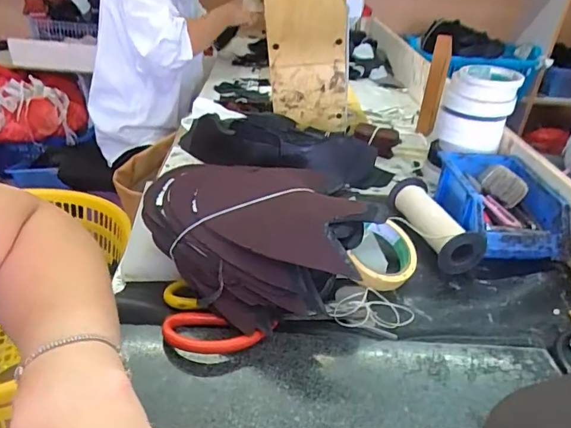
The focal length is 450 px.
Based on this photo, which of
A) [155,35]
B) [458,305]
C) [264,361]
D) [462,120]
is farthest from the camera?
[155,35]

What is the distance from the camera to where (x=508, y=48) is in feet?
8.346

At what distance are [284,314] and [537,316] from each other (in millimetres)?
279

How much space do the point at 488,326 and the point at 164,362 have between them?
0.323 metres

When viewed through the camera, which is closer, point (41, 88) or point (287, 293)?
point (287, 293)

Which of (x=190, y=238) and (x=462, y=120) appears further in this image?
(x=462, y=120)

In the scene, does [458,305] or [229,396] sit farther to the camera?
[458,305]

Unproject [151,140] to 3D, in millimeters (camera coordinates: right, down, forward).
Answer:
(-358, -196, 1211)

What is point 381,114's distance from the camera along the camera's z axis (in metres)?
1.097

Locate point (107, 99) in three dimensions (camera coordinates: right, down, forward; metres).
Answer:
(-0.500, -0.322, 1.279)

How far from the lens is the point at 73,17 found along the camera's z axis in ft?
6.223

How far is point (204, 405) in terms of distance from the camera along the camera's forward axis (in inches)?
13.69

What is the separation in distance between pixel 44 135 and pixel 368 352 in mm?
1967

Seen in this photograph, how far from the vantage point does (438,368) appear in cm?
39.9

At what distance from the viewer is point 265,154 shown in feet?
2.332

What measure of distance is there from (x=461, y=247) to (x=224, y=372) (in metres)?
0.314

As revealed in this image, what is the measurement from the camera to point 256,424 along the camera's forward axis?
13.32 inches

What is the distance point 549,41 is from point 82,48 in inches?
89.35

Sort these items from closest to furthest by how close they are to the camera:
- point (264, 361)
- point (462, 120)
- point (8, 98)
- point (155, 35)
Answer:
point (264, 361), point (462, 120), point (155, 35), point (8, 98)

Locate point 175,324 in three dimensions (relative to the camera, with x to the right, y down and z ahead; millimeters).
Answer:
(-99, 100, 410)

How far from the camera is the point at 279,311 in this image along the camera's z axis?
0.433m

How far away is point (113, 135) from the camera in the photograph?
1.250m

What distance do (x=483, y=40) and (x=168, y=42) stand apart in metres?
1.713
